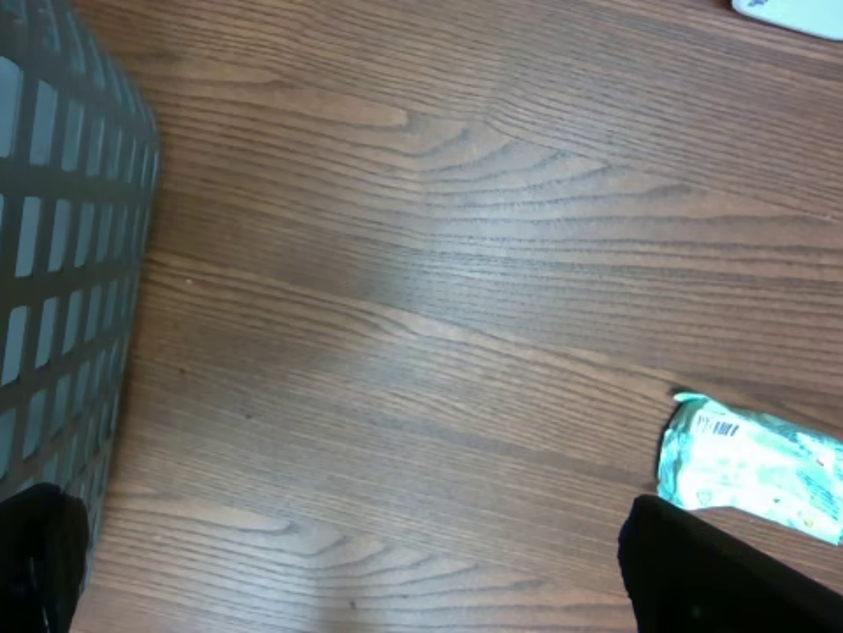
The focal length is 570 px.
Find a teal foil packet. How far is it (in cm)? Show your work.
Position in the image: (750, 463)
Edges: (753, 513), (781, 420)
Size in pixels = √((781 - 753)² + (513 - 420)²) = 97 px
Physical size ≈ 6.4 cm
Distance from the camera = focal length · physical size / size in pixels = 570 · 6.4 / 97 = 37.6 cm
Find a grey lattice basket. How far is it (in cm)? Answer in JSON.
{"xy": [23, 166], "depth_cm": 16.9}
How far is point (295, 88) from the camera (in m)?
0.356
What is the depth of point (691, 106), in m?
0.355
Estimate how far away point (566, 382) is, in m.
0.381
